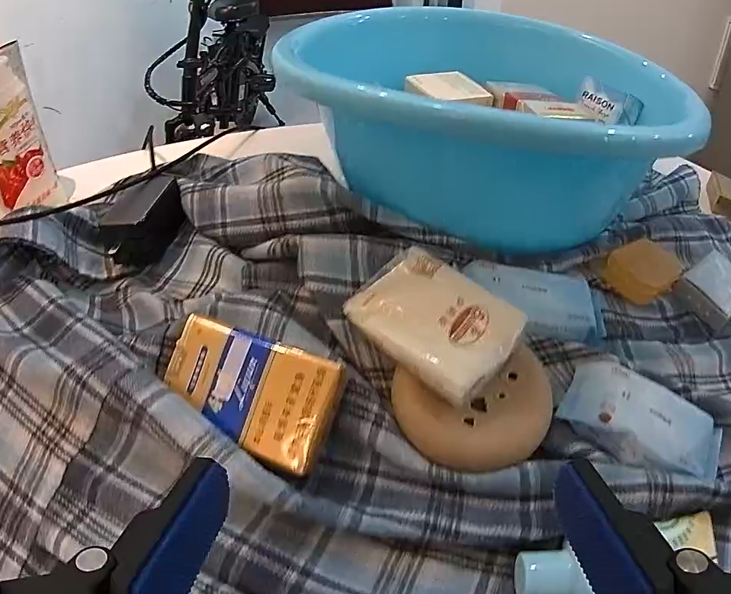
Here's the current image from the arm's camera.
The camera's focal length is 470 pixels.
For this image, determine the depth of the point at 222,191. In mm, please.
Maybe 304 millimetres.
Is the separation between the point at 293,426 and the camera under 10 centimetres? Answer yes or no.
no
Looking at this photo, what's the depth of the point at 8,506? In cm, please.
Looks like 15.9 centimetres.
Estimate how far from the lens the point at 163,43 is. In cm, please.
That's 163.5 centimetres.
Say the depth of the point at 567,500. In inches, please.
About 3.8 inches.
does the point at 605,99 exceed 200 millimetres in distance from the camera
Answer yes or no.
yes
